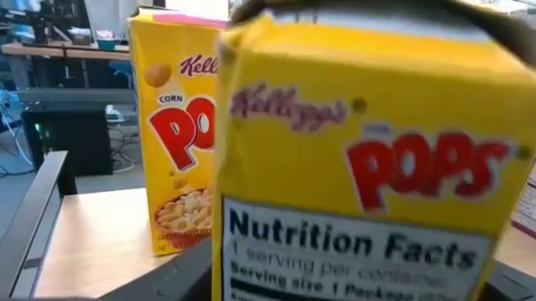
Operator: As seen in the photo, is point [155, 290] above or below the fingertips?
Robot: Below.
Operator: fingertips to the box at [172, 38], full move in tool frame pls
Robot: Left: 0.065 metres, then up: 0.067 metres, then forward: 0.055 metres.
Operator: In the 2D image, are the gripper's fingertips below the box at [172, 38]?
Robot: Yes.
